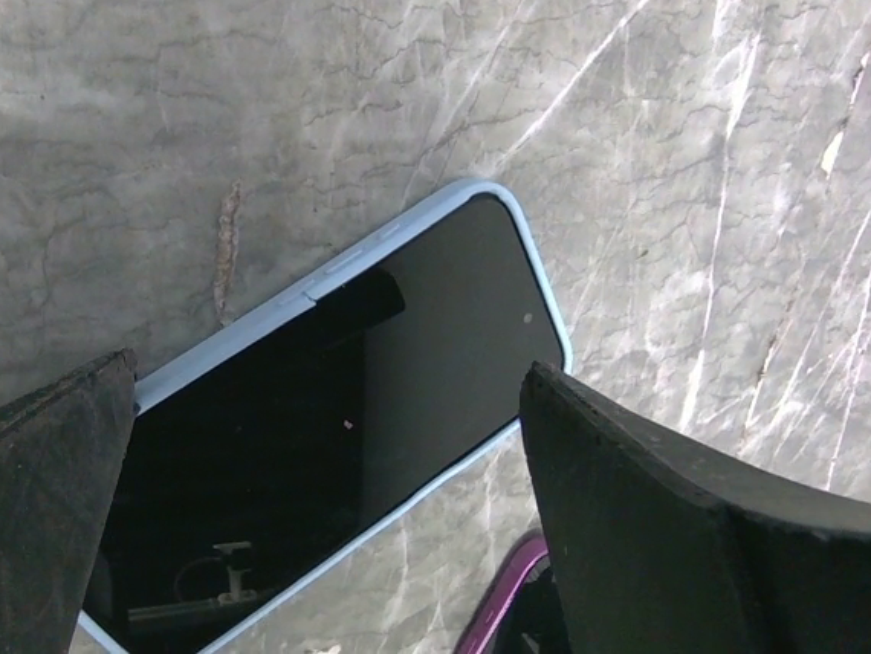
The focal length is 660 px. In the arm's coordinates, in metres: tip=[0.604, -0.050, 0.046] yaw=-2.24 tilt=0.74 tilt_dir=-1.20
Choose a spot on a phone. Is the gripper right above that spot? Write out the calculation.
Phone: pixel (440, 335)
Going straight down, the gripper lands at: (299, 344)
Gap right in the image ~ 0.040 m
Gap up in the image ~ -0.003 m
Image right, in the arm's axes = (cos(yaw), sin(yaw)) = (cos(-2.24), sin(-2.24)) = (-0.620, -0.784)
Image up, in the arm's axes = (-sin(yaw), cos(yaw)) = (0.784, -0.620)
Move = gap right * image right + gap up * image up = 0.040 * (-0.620, -0.784) + (-0.003) * (0.784, -0.620) = (-0.027, -0.029) m
Goal = tip + move = (0.604, -0.050) + (-0.027, -0.029) = (0.577, -0.079) m
Length of the move = sqrt((-0.027)**2 + (-0.029)**2) = 0.040 m
Lined up (within 0.02 m)? 0.040 >= 0.02, so no
